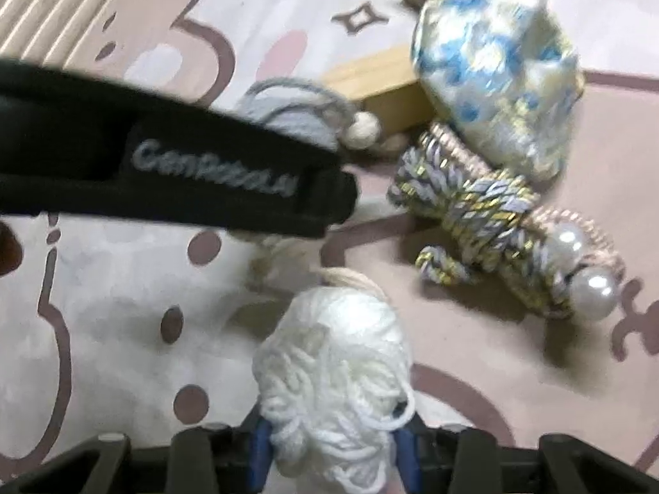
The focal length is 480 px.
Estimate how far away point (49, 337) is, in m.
0.273
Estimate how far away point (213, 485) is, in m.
0.072
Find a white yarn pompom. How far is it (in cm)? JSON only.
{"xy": [333, 367], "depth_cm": 12.3}
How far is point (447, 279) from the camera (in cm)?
19.5
